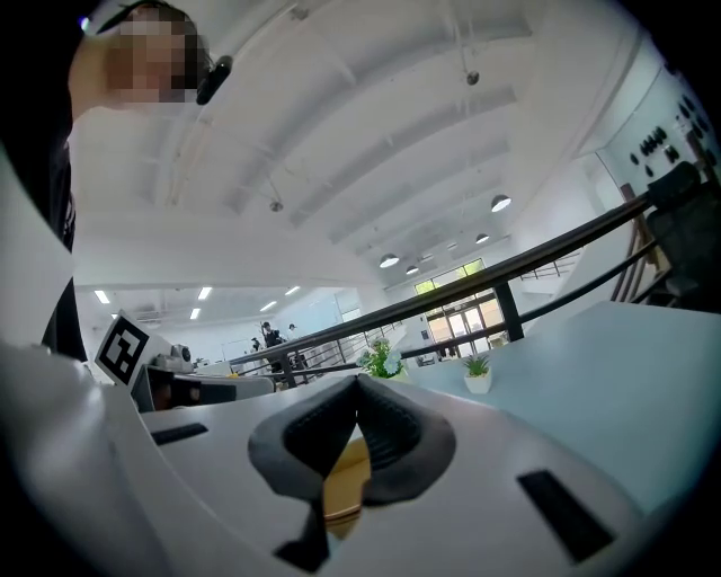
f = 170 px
How far is the spot at (380, 162) located from the spot at (316, 339) in cm? Number only.
Answer:
324
Give me the range from the camera to the spot at (230, 188). (Unit: cm) Number only.
Answer:
207
Please estimate how far the spot at (358, 258) lies from the spot at (330, 249). (Unit: cm) Number only.
Answer:
123
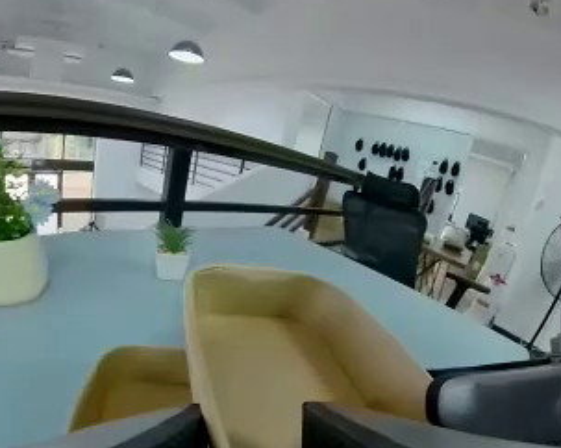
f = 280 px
How far is the dark railing seen at (206, 130) located from the spot at (441, 202) in cm? Number only.
Answer:
472
Give me the range from the camera to the dark railing seen at (206, 130). (Unit: cm) Number only.
Answer:
74
Please estimate how far the spot at (197, 258) lies from the spot at (284, 10). (Unit: cm) Number only.
Answer:
483
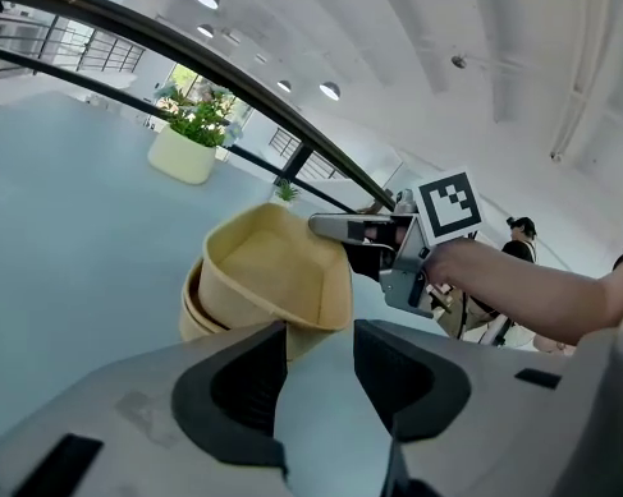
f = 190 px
How far is the spot at (215, 340) located from the top container seen at (276, 270) in cm? Number only.
Answer:
11
Give me the range from the camera to the spot at (429, 127). (Unit: cm) Number only.
Answer:
297
Please estimate how far the spot at (337, 79) lies from the spot at (173, 70). (Unit: cm) Number only.
Answer:
426
